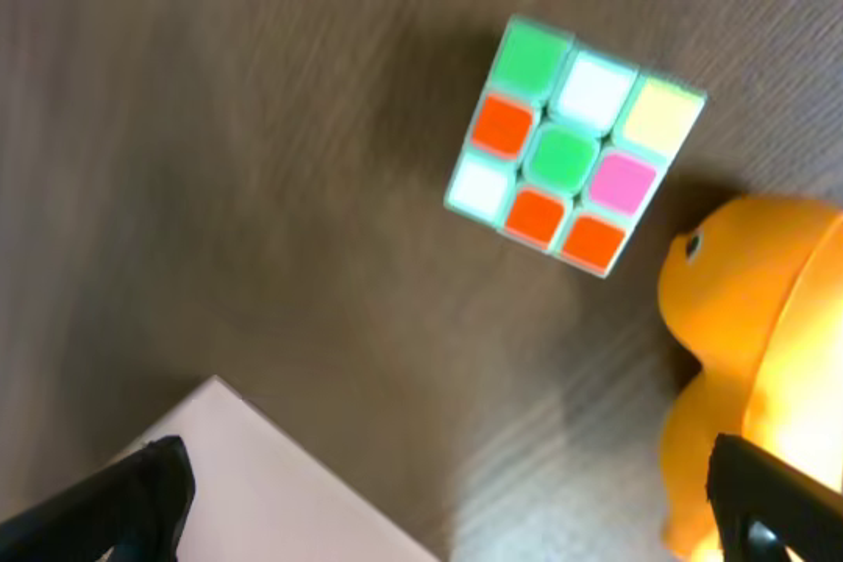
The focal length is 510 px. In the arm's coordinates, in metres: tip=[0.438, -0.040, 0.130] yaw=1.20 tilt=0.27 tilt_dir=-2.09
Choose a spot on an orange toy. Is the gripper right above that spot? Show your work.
Orange toy: at (793, 298)
Where the gripper would land: (525, 244)
Error right in the picture ≈ 0.081 m
Error up in the picture ≈ 0.011 m, after correcting for the viewing angle (in raw pixels, the point is below the landing spot)
Picture right, in the arm's axes = (cos(yaw), sin(yaw)) = (cos(1.20), sin(1.20)) = (0.362, 0.932)
Picture up, in the arm's axes = (-sin(yaw), cos(yaw)) = (-0.932, 0.362)
Move = error right × picture right + error up × picture up = 0.081 × (0.362, 0.932) + 0.011 × (-0.932, 0.362) = (0.019, 0.079) m
Goal = tip + move = (0.438, -0.040) + (0.019, 0.079) = (0.457, 0.039) m
Length of the move = √(0.019² + 0.079²) = 0.081 m
Lined up (within 0.02 m)? 0.081 ≥ 0.02, so no
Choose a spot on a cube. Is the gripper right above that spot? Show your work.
Cube: at (540, 209)
Where the gripper would land: (525, 244)
Error right in the picture ≈ 0.010 m
Error up in the picture ≈ 0.030 m
Picture right, in the arm's axes = (cos(yaw), sin(yaw)) = (cos(1.20), sin(1.20)) = (0.362, 0.932)
Picture up, in the arm's axes = (-sin(yaw), cos(yaw)) = (-0.932, 0.362)
Move = error right × picture right + error up × picture up = 0.010 × (0.362, 0.932) + 0.030 × (-0.932, 0.362) = (-0.024, 0.020) m
Goal = tip + move = (0.438, -0.040) + (-0.024, 0.020) = (0.414, -0.020) m
Length of the move = √((-0.024)² + 0.020²) = 0.031 m
Lined up (within 0.02 m)? 0.031 ≥ 0.02, so no
